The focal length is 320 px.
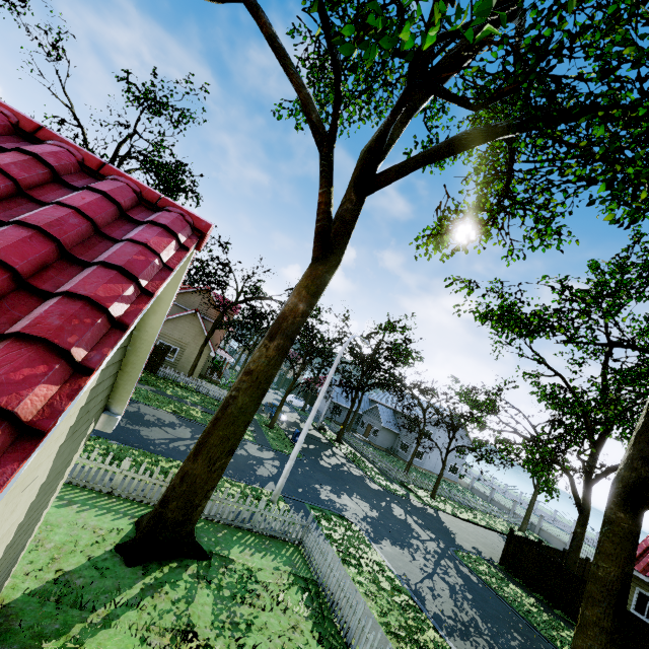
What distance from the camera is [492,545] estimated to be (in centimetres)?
2477

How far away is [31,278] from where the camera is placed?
6.88 feet

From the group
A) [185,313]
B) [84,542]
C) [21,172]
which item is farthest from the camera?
[185,313]

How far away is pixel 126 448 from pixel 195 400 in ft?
41.7

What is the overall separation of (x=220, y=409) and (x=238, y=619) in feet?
15.5

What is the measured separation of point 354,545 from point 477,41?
52.9 feet

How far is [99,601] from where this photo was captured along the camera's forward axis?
20.4 ft

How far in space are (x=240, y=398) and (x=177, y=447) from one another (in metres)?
9.03

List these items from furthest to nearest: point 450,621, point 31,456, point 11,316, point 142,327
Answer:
point 450,621, point 142,327, point 11,316, point 31,456

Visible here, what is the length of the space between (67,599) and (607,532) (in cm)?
1083

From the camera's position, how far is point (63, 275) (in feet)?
7.43

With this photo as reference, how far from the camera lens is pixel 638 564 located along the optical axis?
19438 mm

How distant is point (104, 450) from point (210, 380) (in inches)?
1017

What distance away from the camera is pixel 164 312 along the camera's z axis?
174 inches

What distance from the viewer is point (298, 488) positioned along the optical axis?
1769cm

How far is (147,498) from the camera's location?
10.1 metres

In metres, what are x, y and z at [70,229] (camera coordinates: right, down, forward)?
(-1.93, -0.72, 2.46)

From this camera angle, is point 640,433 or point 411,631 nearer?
point 640,433

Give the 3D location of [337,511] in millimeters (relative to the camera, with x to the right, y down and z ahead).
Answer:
(661, 9757, 16922)

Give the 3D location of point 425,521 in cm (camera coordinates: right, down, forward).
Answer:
(703, 1373, 2259)

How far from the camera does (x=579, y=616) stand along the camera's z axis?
677 centimetres

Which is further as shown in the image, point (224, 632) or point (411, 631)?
point (411, 631)

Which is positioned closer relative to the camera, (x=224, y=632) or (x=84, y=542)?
(x=224, y=632)
